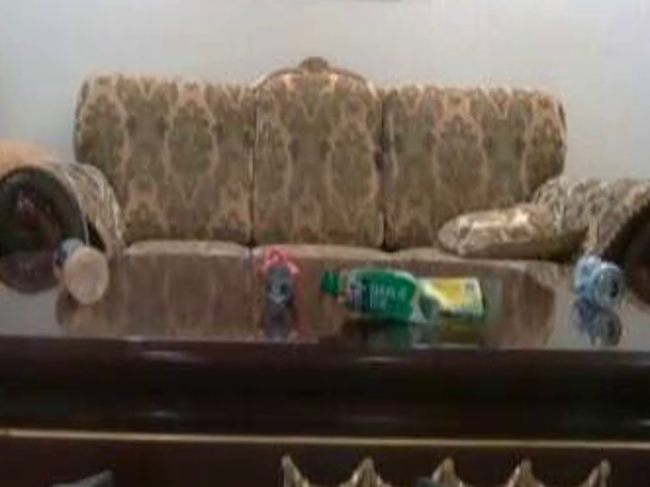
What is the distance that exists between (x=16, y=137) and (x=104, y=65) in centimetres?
47.0

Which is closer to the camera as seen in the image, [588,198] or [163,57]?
[588,198]

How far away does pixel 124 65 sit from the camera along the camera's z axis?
9.126 feet

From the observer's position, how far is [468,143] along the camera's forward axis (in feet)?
8.826

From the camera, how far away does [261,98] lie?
264.3 cm

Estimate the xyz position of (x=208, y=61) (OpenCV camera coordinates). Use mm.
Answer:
(-533, -616, 2843)

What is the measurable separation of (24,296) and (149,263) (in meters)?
0.414

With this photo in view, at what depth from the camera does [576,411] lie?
0.904 meters

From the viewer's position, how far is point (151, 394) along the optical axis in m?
0.812

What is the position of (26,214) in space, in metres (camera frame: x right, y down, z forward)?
(-0.944, -0.073, 1.899)

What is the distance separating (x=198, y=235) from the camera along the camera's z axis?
2468 mm

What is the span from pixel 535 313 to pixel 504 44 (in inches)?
84.41

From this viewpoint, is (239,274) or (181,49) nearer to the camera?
(239,274)

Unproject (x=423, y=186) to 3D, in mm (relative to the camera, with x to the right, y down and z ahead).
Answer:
(383, -171, 2652)

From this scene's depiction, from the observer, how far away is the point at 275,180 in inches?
101.80

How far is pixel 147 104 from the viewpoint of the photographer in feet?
8.313

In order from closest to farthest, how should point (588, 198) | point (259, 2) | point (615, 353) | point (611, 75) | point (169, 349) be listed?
point (169, 349)
point (615, 353)
point (588, 198)
point (259, 2)
point (611, 75)

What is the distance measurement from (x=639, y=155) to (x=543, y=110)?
68.6 centimetres

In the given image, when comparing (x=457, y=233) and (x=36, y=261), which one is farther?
(x=457, y=233)

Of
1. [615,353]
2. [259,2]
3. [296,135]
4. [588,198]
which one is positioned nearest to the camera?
[615,353]

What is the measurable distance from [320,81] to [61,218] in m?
1.196

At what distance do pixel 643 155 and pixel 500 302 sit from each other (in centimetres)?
233.6

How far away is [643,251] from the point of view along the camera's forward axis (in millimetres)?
2175
